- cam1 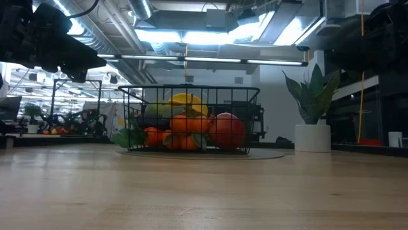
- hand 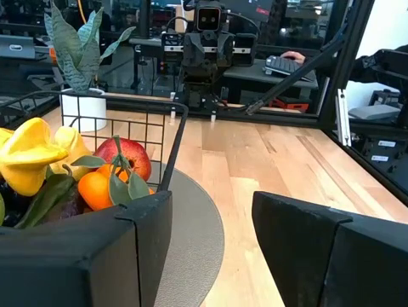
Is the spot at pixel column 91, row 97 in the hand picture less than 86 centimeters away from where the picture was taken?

Yep

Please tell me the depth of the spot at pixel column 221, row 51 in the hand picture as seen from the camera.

58.6 centimeters

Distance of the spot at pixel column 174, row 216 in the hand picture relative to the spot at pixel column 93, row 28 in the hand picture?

43.1 centimeters

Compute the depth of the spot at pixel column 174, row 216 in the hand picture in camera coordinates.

36.1 centimeters

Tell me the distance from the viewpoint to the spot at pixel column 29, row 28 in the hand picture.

271.7 centimeters

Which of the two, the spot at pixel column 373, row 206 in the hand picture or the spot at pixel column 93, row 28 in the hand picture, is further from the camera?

The spot at pixel column 93, row 28 in the hand picture

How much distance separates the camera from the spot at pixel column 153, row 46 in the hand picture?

120.6 centimeters

